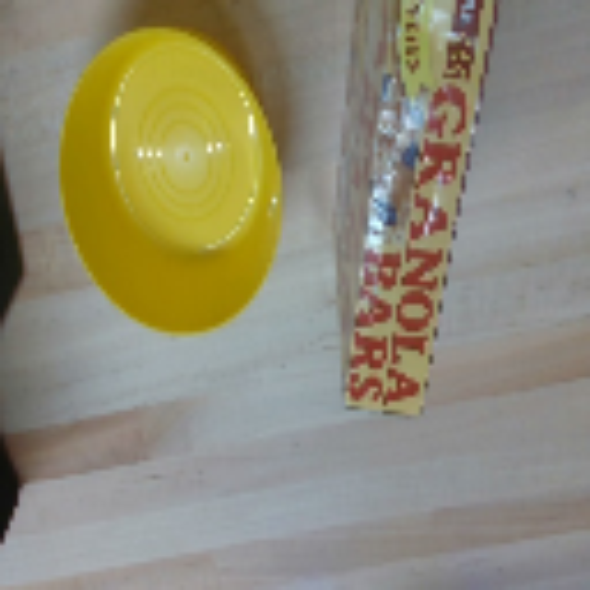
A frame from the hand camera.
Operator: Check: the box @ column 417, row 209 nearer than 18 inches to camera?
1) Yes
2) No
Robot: 1
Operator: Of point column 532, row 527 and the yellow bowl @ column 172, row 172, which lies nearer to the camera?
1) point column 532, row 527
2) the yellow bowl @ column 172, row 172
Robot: 2
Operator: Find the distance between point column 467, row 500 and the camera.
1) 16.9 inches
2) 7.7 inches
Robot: 1
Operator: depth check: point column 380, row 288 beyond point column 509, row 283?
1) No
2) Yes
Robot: 1
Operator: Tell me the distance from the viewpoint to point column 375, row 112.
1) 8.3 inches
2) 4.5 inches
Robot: 1
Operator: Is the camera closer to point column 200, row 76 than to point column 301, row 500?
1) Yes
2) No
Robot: 1
